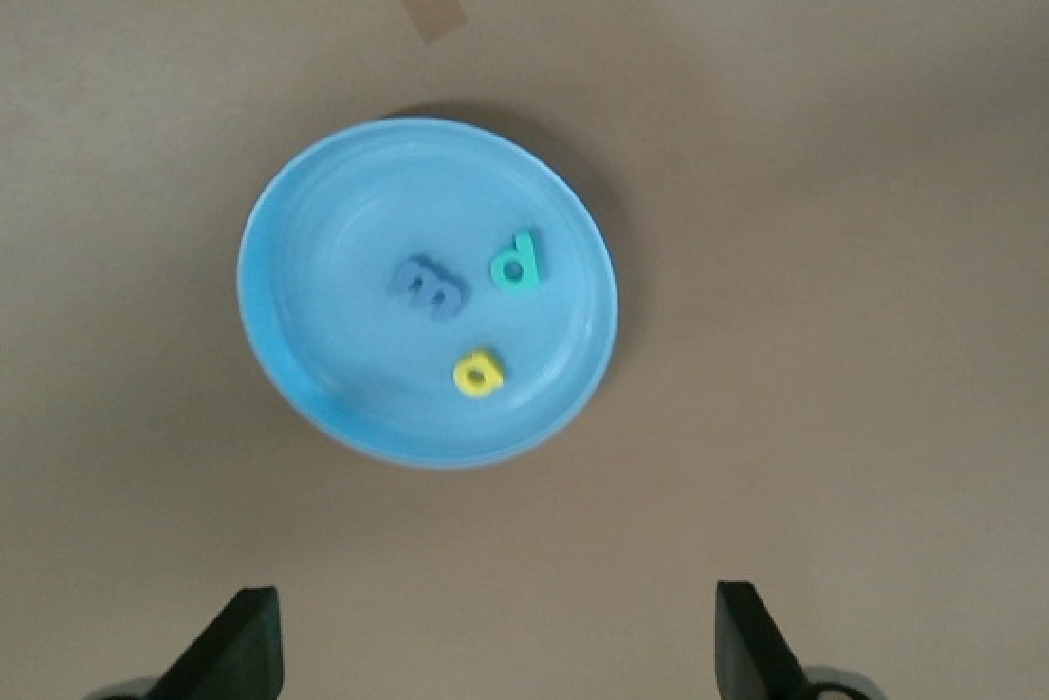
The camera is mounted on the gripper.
[request] Judging by the image, how wide do you think the blue plate is, in mm? Reply in plain English.
[reply] In reality, the blue plate is 196 millimetres wide.
